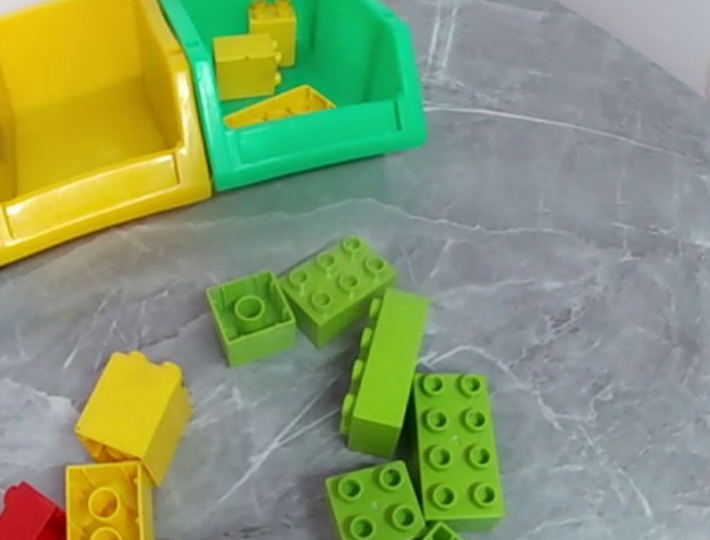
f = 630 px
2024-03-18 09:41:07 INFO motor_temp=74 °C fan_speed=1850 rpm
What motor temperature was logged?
74 °C
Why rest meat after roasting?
Resting helps the meat hold on to its juices when it's cut.
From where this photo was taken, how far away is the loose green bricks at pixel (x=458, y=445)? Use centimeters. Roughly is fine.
24
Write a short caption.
Colourful toy bricks waiting to be sorted into bins.
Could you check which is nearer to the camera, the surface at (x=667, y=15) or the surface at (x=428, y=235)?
surface at (x=428, y=235)
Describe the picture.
Green, yellow and red toy building bricks lie on a grey marbled surface in front of a yellow bin and a green bin that holds some yellow bricks.
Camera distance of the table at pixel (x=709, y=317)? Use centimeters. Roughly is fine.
31
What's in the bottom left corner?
It's a red toy building brick, partly out of view.
